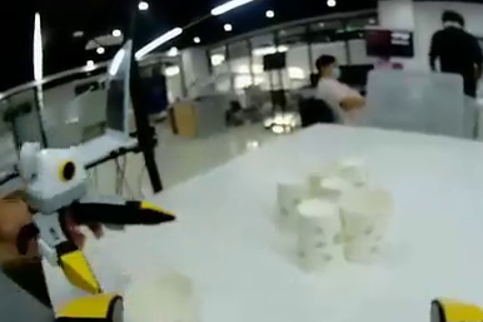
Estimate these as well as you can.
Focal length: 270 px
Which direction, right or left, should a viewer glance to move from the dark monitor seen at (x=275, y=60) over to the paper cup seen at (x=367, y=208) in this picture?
right
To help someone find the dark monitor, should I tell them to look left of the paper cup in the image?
yes
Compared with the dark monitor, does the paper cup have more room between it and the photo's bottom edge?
no
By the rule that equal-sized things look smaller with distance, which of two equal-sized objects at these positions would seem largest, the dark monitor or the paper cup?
the paper cup
